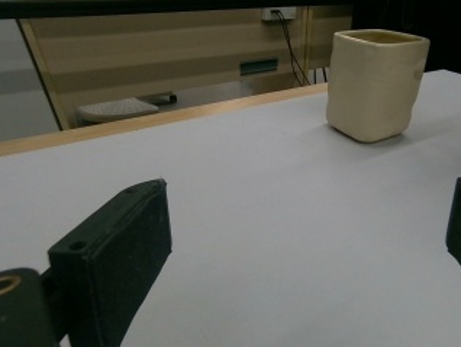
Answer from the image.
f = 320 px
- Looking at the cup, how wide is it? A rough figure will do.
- Best guess: 4 in.
